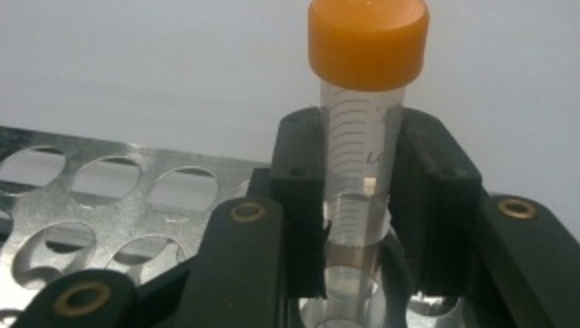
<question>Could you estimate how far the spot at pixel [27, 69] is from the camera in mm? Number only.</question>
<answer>293</answer>
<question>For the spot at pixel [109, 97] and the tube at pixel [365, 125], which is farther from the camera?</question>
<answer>spot at pixel [109, 97]</answer>
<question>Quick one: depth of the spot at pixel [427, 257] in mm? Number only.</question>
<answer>79</answer>
